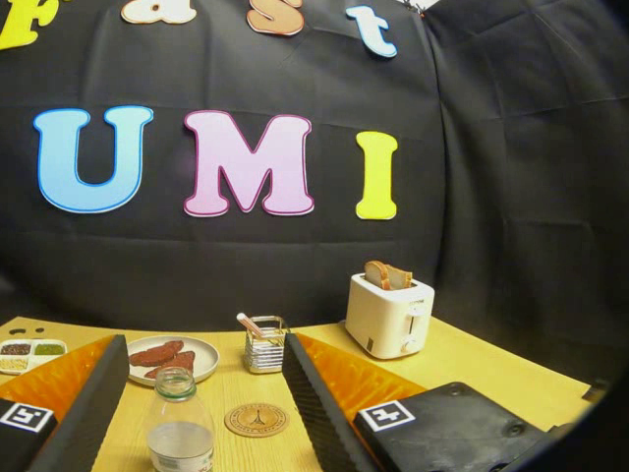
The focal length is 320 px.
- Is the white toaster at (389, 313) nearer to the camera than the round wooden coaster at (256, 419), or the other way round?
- The round wooden coaster is nearer.
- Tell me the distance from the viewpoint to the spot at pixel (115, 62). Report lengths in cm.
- Depth: 60.6 cm.
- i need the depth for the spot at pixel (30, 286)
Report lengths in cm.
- The spot at pixel (30, 286) sits about 56.7 cm away.
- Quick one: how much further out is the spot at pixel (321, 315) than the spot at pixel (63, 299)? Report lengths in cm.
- 30.2 cm behind.
